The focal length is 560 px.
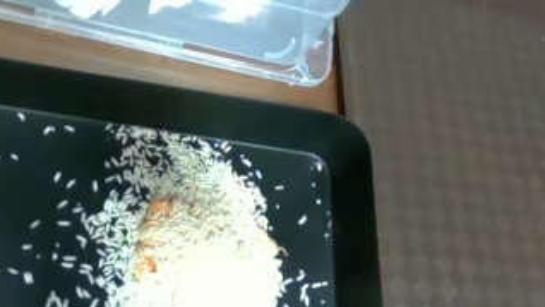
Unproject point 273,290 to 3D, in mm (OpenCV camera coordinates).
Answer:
(0, 84, 341)

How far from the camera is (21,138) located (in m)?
0.33

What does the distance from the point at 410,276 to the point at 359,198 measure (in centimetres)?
6.4

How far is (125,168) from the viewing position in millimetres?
344

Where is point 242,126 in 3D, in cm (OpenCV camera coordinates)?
(-2.1, -1.8, 36.9)

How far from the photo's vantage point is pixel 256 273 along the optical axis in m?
0.34

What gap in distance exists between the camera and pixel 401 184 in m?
0.41

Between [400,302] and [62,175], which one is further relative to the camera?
[400,302]

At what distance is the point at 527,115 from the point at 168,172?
0.980 feet

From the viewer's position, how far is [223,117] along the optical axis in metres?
0.36

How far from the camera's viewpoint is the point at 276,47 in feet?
1.35

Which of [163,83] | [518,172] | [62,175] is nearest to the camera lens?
[62,175]

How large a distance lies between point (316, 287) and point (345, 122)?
0.348 feet

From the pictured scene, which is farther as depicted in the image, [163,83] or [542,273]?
[542,273]

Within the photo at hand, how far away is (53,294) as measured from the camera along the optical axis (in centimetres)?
29.8

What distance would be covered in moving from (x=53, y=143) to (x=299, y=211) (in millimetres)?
164

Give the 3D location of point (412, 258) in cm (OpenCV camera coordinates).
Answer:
(9.1, 7.0, 38.3)

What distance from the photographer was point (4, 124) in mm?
330

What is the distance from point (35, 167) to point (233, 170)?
126 mm

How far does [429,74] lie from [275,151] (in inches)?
6.14

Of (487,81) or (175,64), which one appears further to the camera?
(487,81)

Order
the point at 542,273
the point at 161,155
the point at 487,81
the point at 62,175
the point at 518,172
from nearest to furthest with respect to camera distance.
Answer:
the point at 62,175 → the point at 161,155 → the point at 542,273 → the point at 518,172 → the point at 487,81

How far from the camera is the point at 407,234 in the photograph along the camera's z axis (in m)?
0.39
